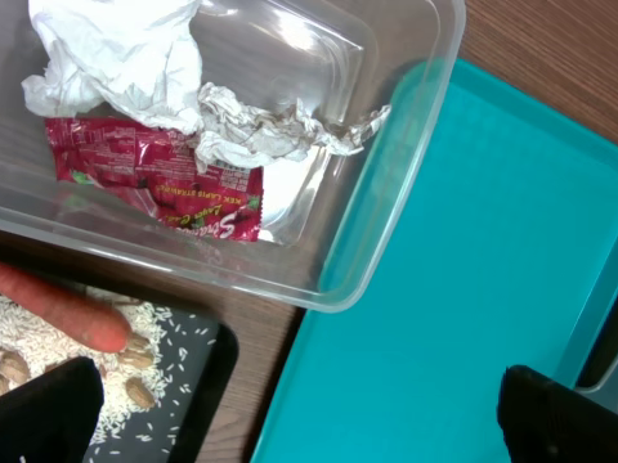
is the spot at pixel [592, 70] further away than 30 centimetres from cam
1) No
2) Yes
2
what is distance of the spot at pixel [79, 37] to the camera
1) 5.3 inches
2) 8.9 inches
2
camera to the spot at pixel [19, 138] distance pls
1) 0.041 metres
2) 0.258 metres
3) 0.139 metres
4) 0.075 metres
2
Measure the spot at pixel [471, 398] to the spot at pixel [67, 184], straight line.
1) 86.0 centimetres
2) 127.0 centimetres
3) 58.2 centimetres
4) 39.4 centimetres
4
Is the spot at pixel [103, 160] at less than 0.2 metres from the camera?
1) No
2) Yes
1
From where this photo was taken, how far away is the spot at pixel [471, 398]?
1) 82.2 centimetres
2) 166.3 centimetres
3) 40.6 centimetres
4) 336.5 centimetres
3
